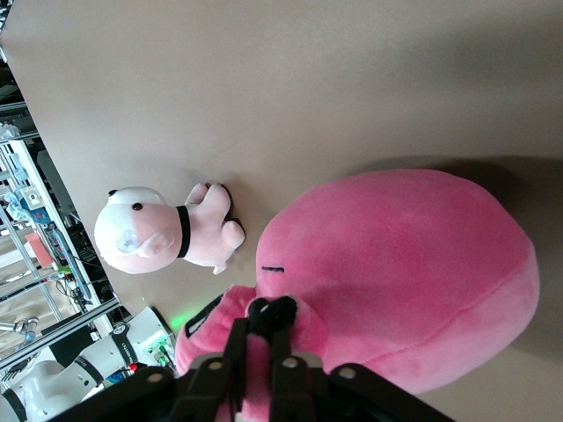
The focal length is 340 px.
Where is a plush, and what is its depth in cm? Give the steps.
Pixel: (407, 270)
Edges: (256, 266), (539, 292)
Span in the image = √((539 − 256)² + (292 − 266)²) = 284 px
Physical span ≈ 15.0 cm
Distance = focal length × physical span ÷ span in the image = 340 × 15.0 ÷ 284 = 18.0 cm
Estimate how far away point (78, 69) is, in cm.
74.6
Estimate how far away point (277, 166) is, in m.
0.383
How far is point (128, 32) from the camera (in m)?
0.511
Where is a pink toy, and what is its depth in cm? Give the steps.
Pixel: (142, 233)
Edges: (95, 227), (242, 229)
Span in the image = √((242 − 95)² + (229 − 227)²) = 147 px
Physical span ≈ 18.6 cm
Distance = focal length × physical span ÷ span in the image = 340 × 18.6 ÷ 147 = 43.0 cm
